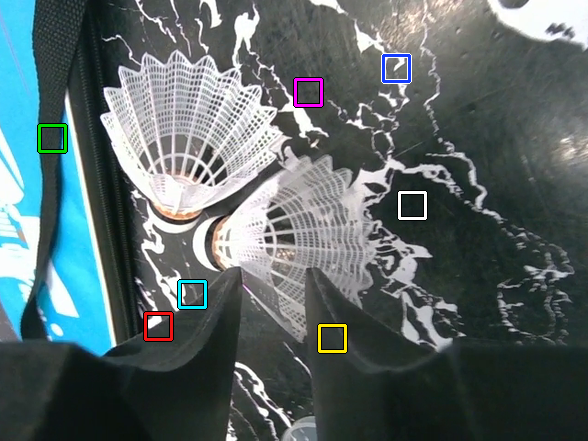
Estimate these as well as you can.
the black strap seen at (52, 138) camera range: 207mm
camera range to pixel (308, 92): 151mm
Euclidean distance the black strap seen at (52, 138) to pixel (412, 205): 187mm
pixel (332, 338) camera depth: 85mm
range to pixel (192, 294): 235mm
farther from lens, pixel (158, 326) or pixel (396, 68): pixel (396, 68)
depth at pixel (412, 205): 152mm
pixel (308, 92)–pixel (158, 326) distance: 103mm
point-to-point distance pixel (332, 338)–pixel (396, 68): 95mm
